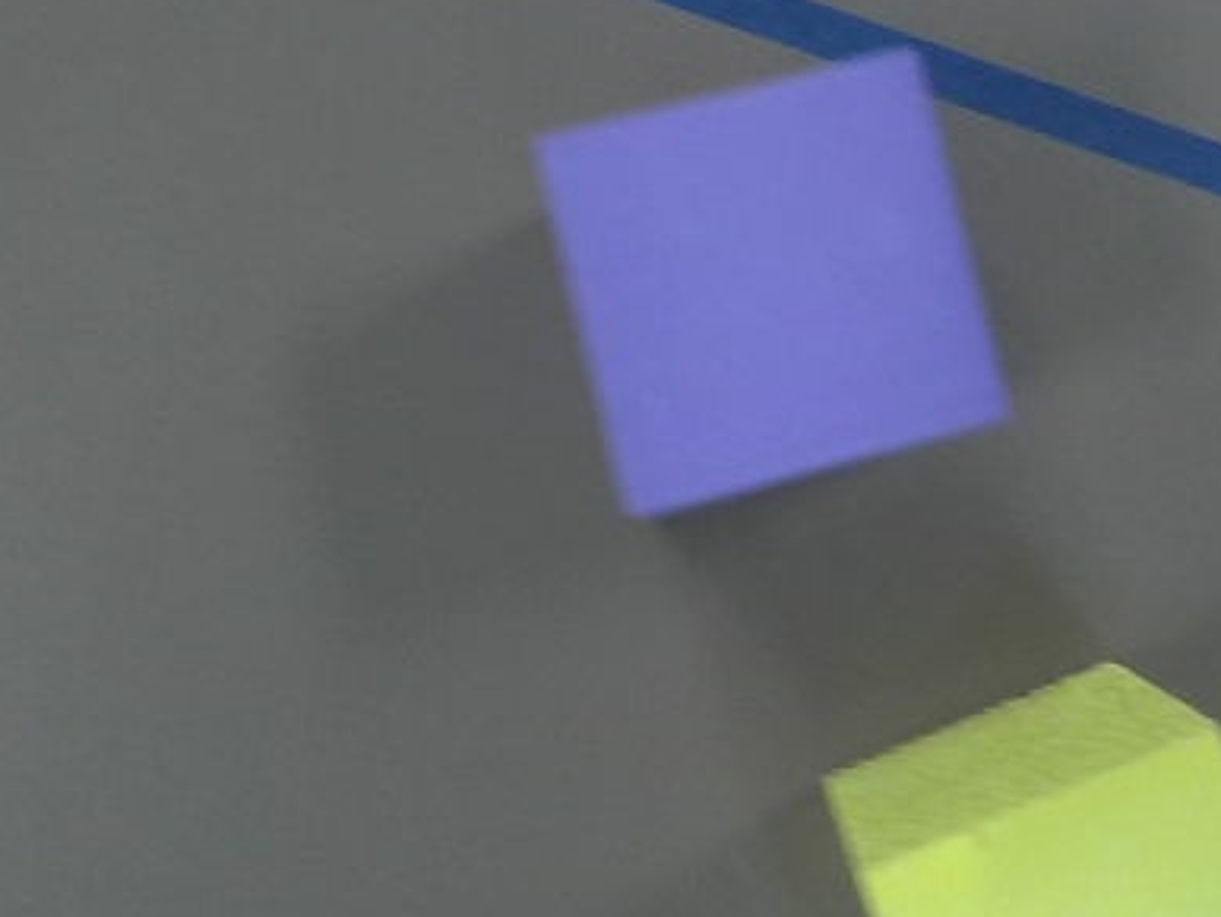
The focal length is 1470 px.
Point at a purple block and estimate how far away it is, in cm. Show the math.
Position in the image: (776, 301)
Endpoints: (581, 330), (961, 231)
Size in pixels = √((961 − 581)² + (330 − 231)²) = 393 px
True size ≈ 5.7 cm
Depth = focal length × true size / size in pixels = 1470 × 5.7 / 393 = 21.3 cm
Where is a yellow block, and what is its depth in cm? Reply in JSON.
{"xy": [1058, 855], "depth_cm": 21.4}
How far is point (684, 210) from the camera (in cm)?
21.3
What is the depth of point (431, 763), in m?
0.28
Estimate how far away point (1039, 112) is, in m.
0.28
